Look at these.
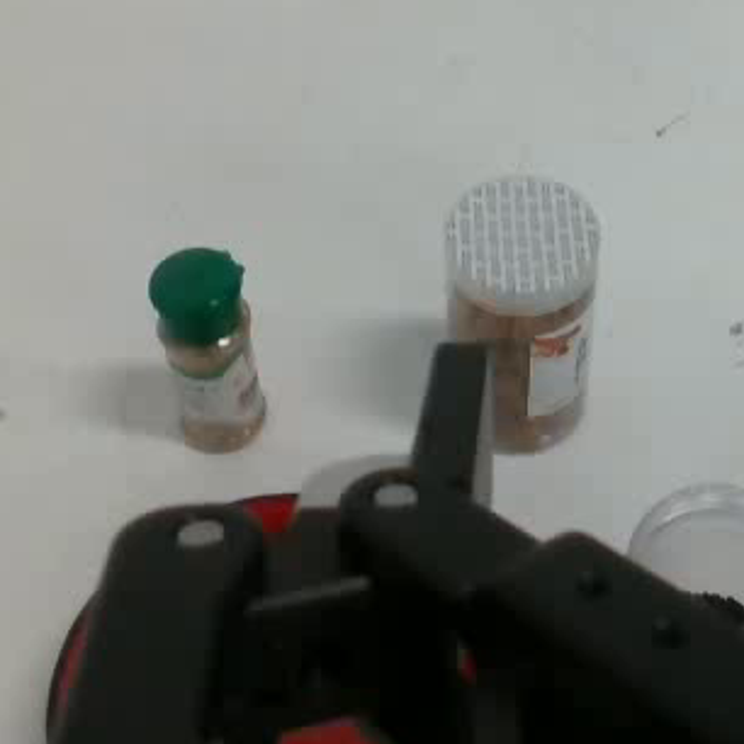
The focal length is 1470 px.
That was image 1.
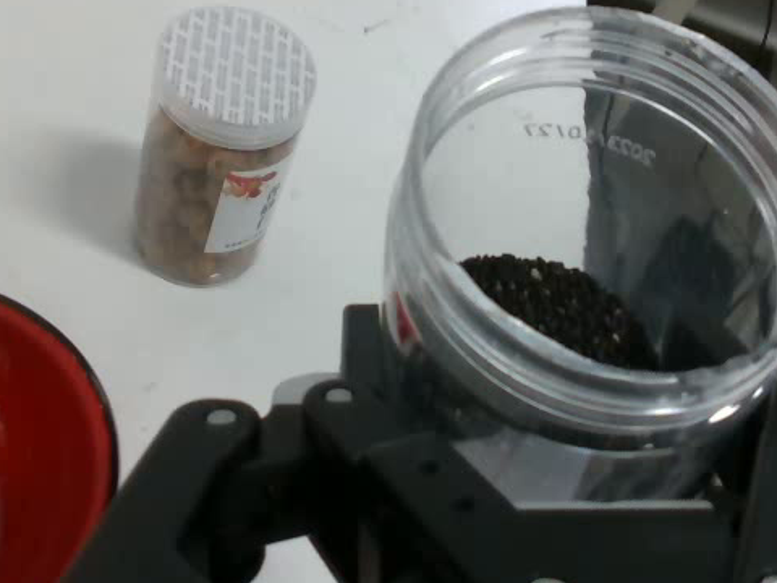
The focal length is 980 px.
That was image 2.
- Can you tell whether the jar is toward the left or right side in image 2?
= left
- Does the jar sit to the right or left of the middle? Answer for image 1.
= right
